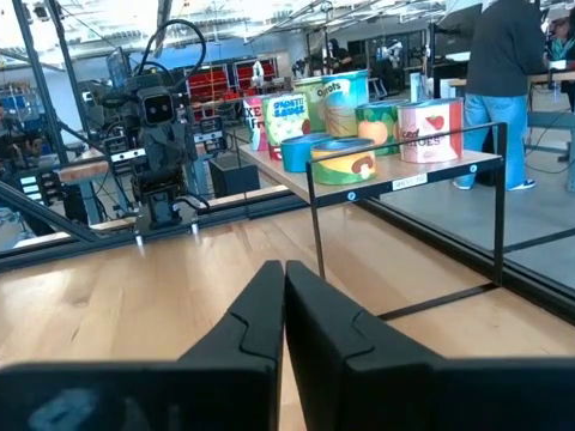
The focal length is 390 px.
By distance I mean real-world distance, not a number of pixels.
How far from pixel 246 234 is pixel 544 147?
3445 mm

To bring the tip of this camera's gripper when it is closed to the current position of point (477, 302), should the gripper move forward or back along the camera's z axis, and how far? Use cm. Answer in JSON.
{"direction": "forward", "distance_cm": 31.5}

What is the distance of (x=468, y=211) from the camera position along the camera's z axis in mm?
3047

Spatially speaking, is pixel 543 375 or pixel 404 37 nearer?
pixel 543 375

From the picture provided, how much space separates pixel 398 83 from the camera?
4.117m

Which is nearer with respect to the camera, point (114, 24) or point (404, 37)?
point (114, 24)

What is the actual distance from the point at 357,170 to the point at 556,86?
10.346 feet

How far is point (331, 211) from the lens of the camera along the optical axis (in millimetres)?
757

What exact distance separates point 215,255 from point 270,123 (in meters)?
0.232

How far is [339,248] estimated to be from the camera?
1.947ft

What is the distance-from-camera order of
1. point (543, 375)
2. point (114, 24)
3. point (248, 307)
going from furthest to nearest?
1. point (114, 24)
2. point (248, 307)
3. point (543, 375)

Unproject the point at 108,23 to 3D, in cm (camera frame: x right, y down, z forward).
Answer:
(-158.7, -170.7, 322.7)

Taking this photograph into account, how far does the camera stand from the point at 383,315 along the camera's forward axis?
0.421 m

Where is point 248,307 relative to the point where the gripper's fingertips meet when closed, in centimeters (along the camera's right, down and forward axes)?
(-0.7, 0.0, -3.6)

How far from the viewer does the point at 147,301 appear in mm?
503

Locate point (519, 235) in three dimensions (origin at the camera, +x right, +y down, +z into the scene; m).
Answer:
(1.421, 0.121, 2.508)

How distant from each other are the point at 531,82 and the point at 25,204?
2.927 m

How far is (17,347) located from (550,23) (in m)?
3.228

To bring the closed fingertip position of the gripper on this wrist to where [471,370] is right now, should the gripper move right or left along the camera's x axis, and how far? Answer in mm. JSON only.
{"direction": "right", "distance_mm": 18}

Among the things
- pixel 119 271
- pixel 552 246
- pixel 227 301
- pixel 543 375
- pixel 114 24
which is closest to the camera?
pixel 543 375

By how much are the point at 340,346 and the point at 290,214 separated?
69.7cm

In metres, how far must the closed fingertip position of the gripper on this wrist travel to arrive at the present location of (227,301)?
0.392

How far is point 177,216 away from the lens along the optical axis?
0.762 m

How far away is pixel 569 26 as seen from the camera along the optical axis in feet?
8.306

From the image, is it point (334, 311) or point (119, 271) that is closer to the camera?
point (334, 311)

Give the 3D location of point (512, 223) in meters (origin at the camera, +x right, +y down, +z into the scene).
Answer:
(1.482, 0.051, 2.695)

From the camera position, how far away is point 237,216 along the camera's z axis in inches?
30.92
